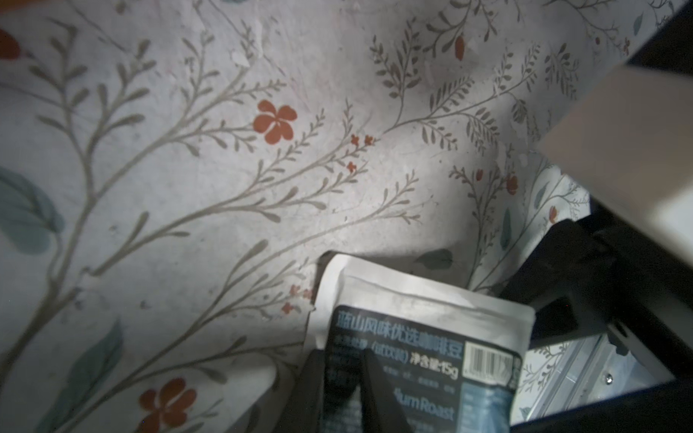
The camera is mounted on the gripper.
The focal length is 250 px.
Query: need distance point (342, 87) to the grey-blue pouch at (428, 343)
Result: 95 millimeters
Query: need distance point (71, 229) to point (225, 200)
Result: 36 millimeters
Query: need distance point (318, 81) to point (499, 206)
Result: 123 millimeters
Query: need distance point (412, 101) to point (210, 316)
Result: 111 millimeters
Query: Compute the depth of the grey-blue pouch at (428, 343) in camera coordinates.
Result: 94 millimeters
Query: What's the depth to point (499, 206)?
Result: 151 millimeters
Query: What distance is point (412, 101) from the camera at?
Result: 113 millimeters
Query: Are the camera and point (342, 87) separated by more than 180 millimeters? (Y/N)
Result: N
